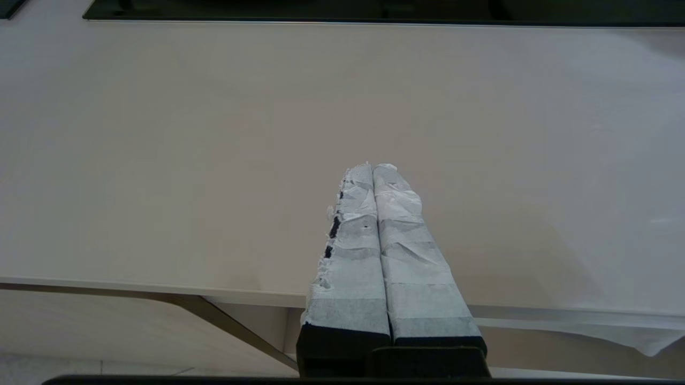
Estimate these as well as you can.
<question>Estimate the camera's range to point column 206, row 208.
[a] 236 millimeters
[b] 481 millimeters</question>
<answer>a</answer>
<question>Range to point column 666, row 268?
[a] 208 millimeters
[b] 127 millimeters</question>
<answer>a</answer>
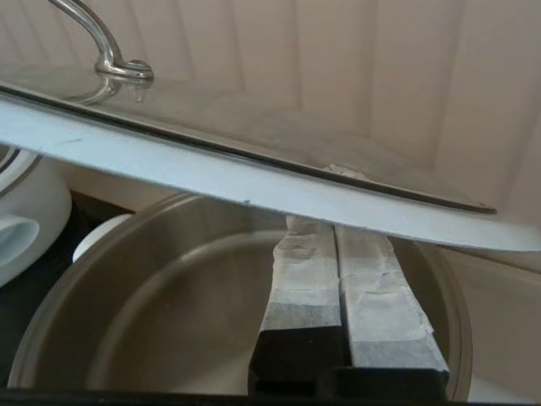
<question>Estimate the camera's range to point column 386, row 118.
[a] 163 millimeters
[b] 762 millimeters
[c] 353 millimeters
[d] 76 millimeters</question>
<answer>c</answer>
<question>Range to point column 65, row 215?
[a] 262 millimeters
[b] 561 millimeters
[c] 122 millimeters</question>
<answer>b</answer>
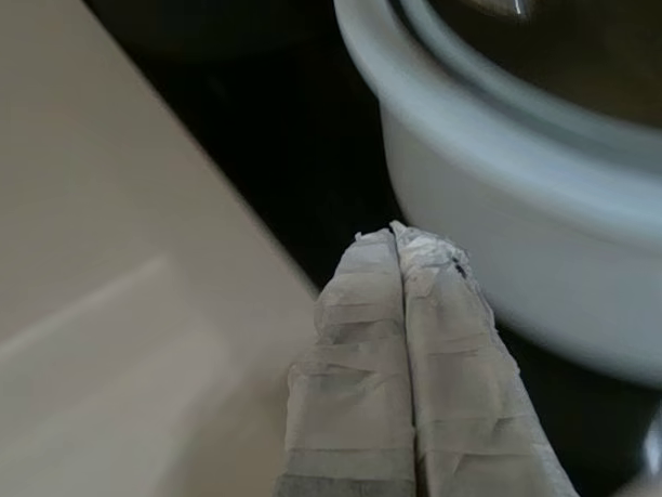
<question>Estimate the camera's range to point column 259, row 418.
[a] 1224 millimeters
[b] 310 millimeters
[c] 616 millimeters
[d] 156 millimeters</question>
<answer>b</answer>
<question>Range to point column 542, row 377?
[a] 313 millimeters
[b] 183 millimeters
[c] 107 millimeters
[d] 63 millimeters</question>
<answer>a</answer>
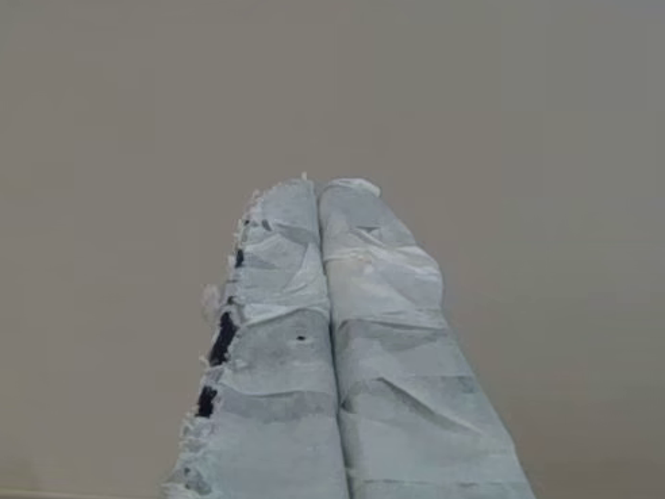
<question>Estimate the camera's range to point column 449, row 158.
[a] 267 millimeters
[b] 169 millimeters</question>
<answer>a</answer>
<question>Range to point column 476, row 154?
[a] 181 millimeters
[b] 82 millimeters
[c] 122 millimeters
[d] 269 millimeters</question>
<answer>d</answer>
